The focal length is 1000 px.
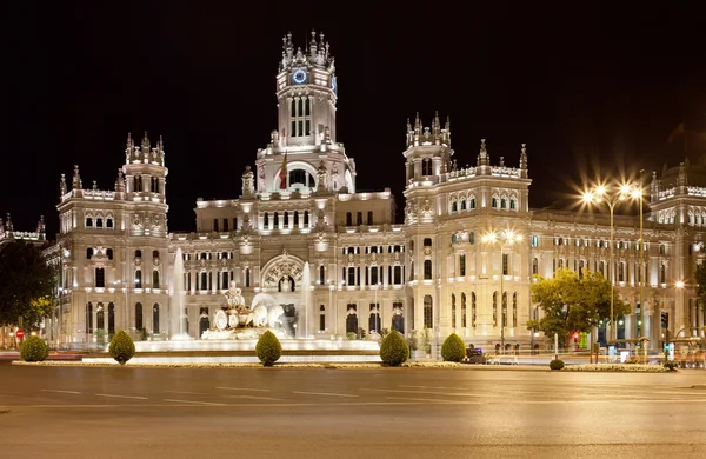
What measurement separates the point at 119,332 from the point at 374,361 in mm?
16403

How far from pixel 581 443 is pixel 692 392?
53.7ft

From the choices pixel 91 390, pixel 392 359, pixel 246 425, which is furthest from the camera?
pixel 392 359

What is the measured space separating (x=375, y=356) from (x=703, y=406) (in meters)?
45.4

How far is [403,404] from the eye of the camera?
2680cm

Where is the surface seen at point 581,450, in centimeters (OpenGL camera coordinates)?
(383, -369, -1678)

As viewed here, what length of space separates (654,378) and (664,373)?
678cm

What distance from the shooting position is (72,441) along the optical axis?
59.3ft

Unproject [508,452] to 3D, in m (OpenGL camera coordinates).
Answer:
(2.58, -3.68, -16.58)

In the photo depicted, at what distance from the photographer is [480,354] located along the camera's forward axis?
238ft

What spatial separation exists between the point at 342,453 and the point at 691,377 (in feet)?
107

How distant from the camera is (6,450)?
16.9 metres

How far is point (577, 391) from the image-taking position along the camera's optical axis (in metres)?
32.5

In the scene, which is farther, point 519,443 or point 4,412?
point 4,412

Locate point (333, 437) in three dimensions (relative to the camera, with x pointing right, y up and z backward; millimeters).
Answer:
(-363, -3878, -18734)

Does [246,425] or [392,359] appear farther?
[392,359]

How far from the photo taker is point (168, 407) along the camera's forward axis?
25453 millimetres

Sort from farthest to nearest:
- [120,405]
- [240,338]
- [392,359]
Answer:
[240,338], [392,359], [120,405]

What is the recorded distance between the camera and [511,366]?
198ft

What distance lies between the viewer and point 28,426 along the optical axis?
20.8 m

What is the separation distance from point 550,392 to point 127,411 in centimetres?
1390

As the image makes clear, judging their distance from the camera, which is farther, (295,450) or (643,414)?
(643,414)

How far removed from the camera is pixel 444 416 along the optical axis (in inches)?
902
